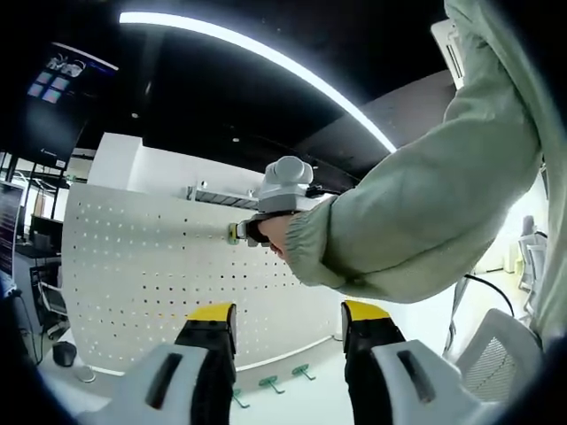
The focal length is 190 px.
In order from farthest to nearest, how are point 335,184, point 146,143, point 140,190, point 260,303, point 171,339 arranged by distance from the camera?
point 335,184 > point 146,143 > point 140,190 > point 260,303 > point 171,339

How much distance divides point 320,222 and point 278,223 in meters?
0.082

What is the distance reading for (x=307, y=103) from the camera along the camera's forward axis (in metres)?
2.181

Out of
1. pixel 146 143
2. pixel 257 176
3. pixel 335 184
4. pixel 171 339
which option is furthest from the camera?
pixel 335 184

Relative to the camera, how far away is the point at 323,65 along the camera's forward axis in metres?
1.590

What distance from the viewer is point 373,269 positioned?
0.434ft

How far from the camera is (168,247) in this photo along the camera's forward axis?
0.282 metres

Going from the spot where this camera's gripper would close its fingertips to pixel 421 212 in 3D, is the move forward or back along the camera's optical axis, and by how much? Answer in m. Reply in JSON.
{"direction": "back", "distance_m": 0.033}

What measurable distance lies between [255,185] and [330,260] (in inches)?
130.11

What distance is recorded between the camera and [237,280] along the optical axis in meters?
0.356

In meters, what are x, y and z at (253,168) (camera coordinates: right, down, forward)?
(-0.627, -0.898, 3.399)

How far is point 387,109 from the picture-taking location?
2.139 metres

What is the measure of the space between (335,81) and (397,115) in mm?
1192

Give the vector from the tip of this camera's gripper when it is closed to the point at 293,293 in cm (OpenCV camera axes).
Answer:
(1.8, 14.0, 31.4)

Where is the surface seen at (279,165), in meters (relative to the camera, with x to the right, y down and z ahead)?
(-0.010, -0.067, 0.238)

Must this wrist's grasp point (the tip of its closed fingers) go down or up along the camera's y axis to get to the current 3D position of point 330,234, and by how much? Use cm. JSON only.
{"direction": "up", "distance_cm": 3.6}

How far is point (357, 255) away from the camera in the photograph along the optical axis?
0.136 meters

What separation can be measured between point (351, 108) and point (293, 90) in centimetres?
76.9

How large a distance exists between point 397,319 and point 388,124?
2.937 meters

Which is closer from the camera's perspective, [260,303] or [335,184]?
[260,303]

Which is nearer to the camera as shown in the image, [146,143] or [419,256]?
[419,256]

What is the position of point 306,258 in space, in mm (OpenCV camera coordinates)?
(17, 37, 163)

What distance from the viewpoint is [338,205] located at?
0.155m

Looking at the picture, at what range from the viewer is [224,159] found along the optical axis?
10.029 feet

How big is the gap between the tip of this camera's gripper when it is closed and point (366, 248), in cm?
6.6

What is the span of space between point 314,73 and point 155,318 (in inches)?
74.76

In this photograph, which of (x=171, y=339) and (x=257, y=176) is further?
(x=257, y=176)
